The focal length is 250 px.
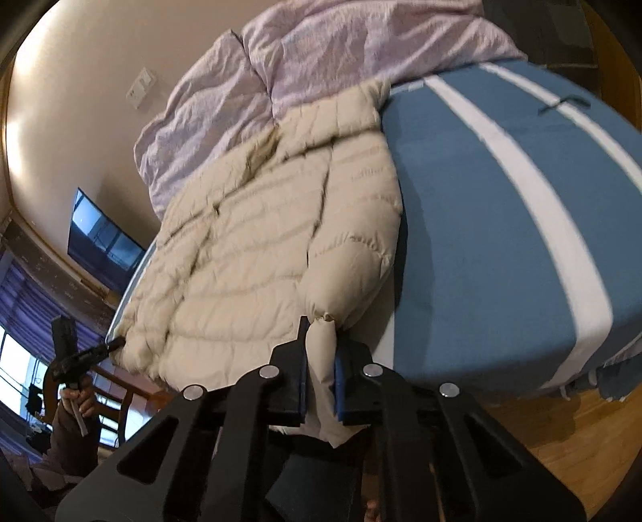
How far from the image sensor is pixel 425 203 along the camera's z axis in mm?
169

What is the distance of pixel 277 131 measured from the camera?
37.1 centimetres

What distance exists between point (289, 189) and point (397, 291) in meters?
0.165

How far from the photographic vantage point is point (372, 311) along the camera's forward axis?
0.452ft

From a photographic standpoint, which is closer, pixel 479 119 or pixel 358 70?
pixel 479 119

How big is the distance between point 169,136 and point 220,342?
2.479ft

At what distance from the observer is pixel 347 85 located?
0.419m

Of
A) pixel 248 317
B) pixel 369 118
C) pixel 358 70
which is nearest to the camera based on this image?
pixel 248 317

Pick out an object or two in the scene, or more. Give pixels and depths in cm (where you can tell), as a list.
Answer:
- jacket (257,240): 22.4 cm
- wooden floor (562,433)

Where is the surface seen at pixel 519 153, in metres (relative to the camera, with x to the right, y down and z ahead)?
(0.164, -0.088, 0.139)

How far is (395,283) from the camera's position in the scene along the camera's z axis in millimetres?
144

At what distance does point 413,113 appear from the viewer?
0.270 m

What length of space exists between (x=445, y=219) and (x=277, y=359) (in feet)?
0.442

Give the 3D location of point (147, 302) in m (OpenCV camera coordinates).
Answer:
(-0.262, 0.064, 0.304)

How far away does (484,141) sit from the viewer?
0.170 meters

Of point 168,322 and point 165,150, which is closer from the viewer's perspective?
point 168,322

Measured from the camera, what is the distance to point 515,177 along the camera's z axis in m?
0.133

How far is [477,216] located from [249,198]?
25.2 centimetres
